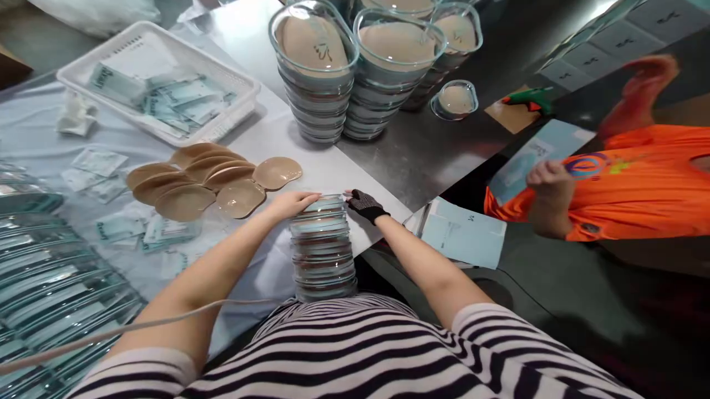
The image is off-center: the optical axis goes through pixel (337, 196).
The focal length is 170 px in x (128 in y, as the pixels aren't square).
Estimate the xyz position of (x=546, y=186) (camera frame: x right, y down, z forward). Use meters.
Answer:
(0.506, -0.033, 0.424)

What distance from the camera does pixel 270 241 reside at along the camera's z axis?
519mm

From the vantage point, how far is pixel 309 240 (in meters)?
0.447

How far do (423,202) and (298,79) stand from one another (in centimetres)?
55.5

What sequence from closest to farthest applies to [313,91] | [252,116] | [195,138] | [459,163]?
1. [313,91]
2. [195,138]
3. [252,116]
4. [459,163]

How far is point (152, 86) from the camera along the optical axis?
49.6cm

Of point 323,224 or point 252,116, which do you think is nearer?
point 323,224

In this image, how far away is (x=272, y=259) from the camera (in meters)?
0.527

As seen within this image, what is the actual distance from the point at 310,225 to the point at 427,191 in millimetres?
423

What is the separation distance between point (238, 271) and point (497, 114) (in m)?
1.036

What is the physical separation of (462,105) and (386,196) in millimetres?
482

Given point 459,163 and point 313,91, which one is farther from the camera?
point 459,163

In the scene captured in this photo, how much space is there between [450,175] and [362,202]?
0.408 m

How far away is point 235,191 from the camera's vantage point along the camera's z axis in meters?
0.501

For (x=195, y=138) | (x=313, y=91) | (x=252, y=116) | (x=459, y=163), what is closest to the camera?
(x=313, y=91)

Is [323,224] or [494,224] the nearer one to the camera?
[323,224]

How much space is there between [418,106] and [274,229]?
739 millimetres

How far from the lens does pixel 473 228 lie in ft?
1.896

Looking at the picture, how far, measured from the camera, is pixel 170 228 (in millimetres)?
504

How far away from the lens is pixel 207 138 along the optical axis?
493 millimetres

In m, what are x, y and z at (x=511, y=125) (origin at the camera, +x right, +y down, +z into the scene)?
(0.650, -0.349, 0.654)

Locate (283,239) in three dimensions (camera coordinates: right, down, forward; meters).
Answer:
(-0.167, 0.175, 0.536)

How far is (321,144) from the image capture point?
59.9cm
